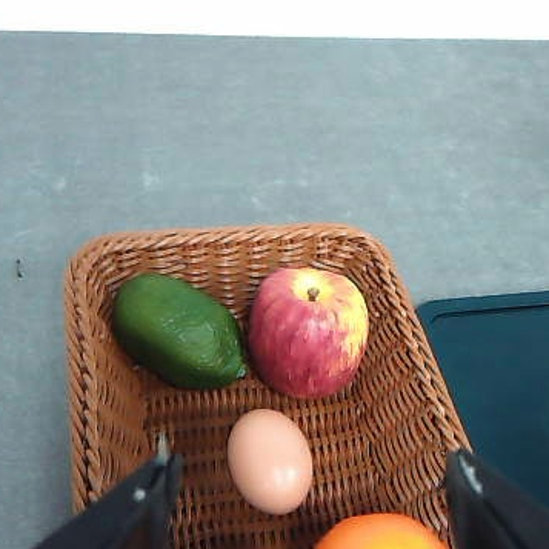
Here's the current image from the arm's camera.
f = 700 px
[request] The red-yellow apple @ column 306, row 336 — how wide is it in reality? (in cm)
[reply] 6.7 centimetres.
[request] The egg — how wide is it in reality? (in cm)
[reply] 4.4 centimetres.
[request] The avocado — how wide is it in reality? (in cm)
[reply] 5.4 centimetres.
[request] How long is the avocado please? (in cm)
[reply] 8.5 centimetres.
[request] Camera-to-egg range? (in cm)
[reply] 36.0 centimetres.
